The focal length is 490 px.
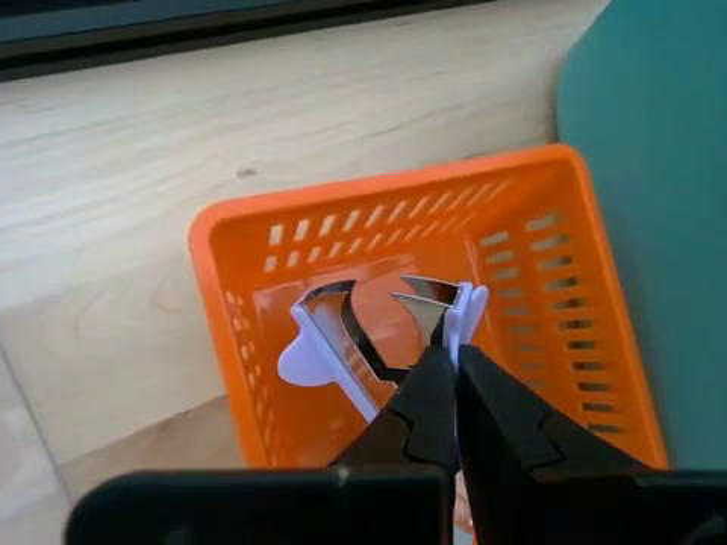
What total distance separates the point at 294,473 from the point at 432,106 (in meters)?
0.18

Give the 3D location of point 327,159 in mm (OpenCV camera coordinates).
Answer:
(-13, -42, 183)

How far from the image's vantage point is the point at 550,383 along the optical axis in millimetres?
172

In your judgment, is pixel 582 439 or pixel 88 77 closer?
pixel 582 439

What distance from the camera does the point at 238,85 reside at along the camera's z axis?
17.8cm

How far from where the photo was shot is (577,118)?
0.610 feet

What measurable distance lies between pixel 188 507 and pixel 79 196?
0.490ft

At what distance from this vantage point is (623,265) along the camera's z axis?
159mm

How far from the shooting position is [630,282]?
0.514 ft

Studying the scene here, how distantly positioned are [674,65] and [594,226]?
52 mm

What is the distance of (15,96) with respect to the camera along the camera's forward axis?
158 mm

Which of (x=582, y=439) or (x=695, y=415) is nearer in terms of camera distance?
(x=582, y=439)

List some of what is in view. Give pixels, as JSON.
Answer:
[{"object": "staple remover", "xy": [355, 336]}]

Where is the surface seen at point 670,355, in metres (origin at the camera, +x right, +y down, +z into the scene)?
(0.094, 0.025, 0.142)

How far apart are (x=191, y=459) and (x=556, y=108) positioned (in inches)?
7.64

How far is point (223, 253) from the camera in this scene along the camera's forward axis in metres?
0.13

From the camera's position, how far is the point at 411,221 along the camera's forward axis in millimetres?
160

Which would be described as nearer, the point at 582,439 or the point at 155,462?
the point at 582,439
